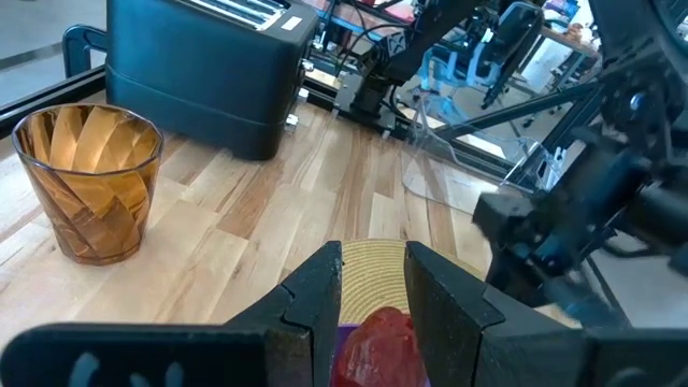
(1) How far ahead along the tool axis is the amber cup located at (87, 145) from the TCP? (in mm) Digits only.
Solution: 192
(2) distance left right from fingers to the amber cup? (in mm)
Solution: left by 230
